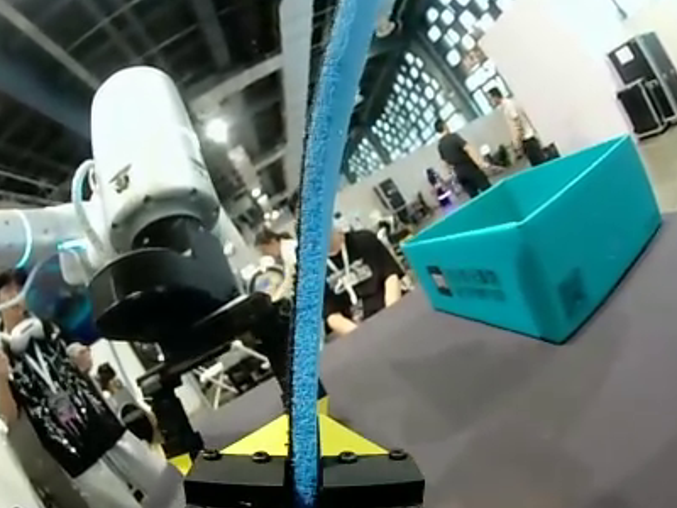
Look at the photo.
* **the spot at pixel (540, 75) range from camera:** 445.2 centimetres
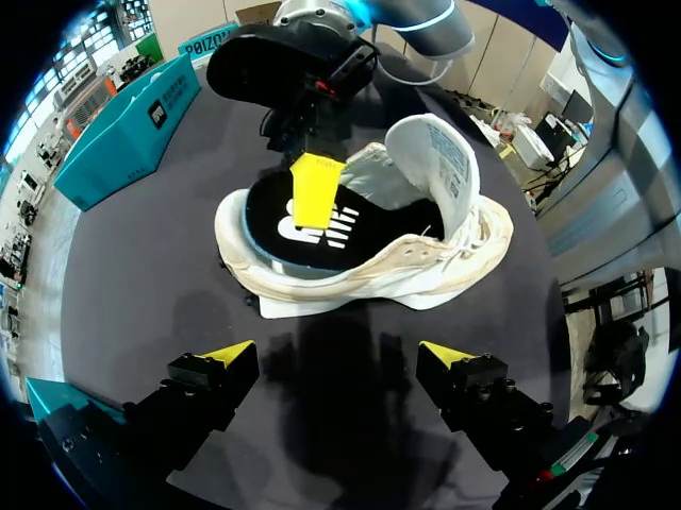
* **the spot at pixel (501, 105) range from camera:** 151.4 centimetres
